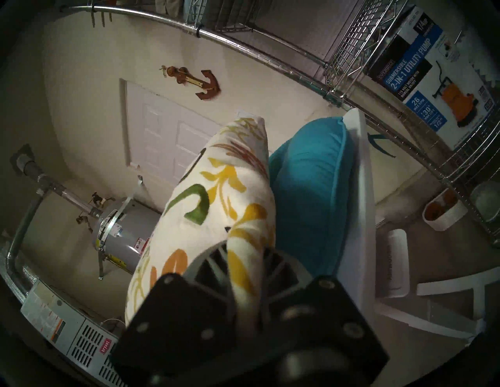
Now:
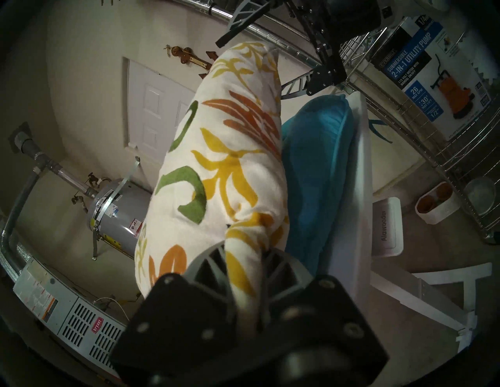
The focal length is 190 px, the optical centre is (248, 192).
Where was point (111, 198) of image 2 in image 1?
[115, 218]
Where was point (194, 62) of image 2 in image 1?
[190, 82]
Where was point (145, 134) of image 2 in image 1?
[146, 153]
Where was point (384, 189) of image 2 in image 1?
[390, 197]
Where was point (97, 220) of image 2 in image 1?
[102, 240]
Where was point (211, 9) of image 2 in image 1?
[199, 30]
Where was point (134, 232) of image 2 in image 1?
[139, 251]
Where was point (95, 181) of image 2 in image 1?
[99, 200]
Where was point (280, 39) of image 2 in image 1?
[271, 58]
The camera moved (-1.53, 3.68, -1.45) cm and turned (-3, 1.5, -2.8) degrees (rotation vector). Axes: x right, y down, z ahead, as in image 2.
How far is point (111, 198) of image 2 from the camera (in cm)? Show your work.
In image 1: (115, 218)
Lens distortion: too large to triangulate
Depth ≈ 161.1 cm
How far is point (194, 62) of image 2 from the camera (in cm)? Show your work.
In image 1: (190, 82)
Lens distortion: too large to triangulate
Depth ≈ 92.9 cm
